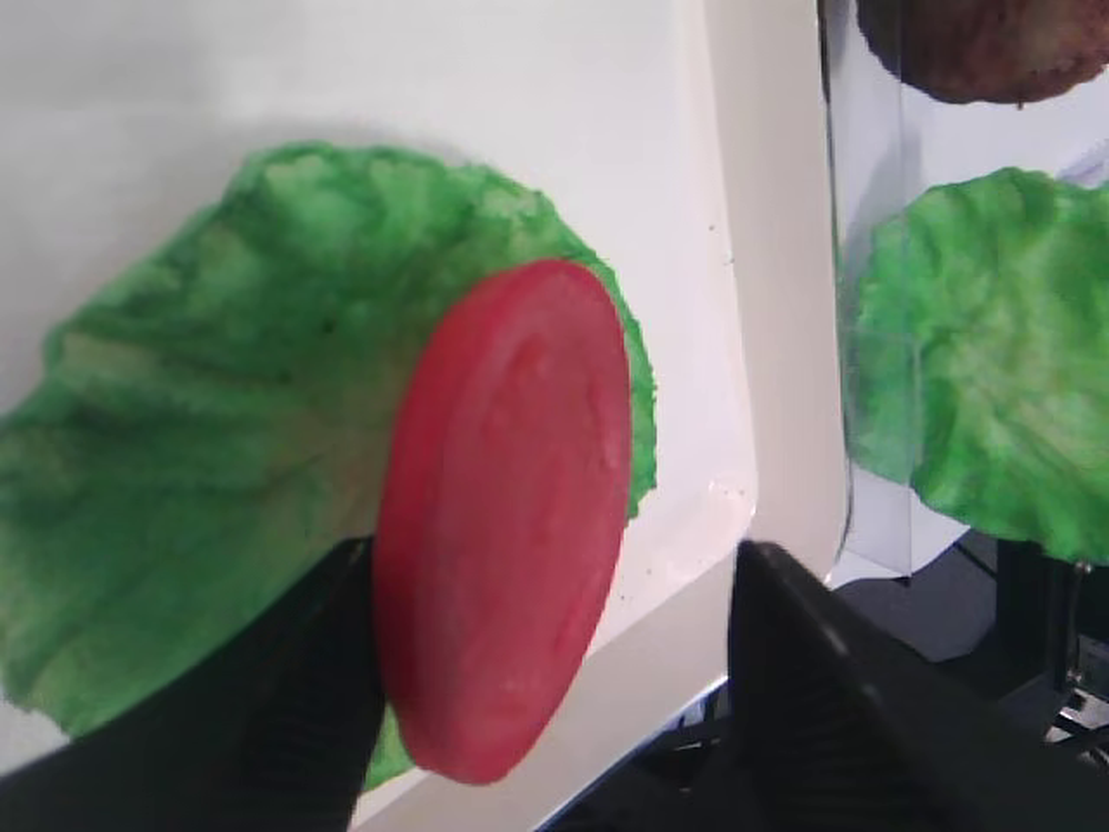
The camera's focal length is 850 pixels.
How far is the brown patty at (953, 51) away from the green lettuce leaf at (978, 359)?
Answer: That's roughly 98 millimeters.
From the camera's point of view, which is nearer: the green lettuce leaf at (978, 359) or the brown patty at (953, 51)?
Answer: The brown patty is closer to the camera.
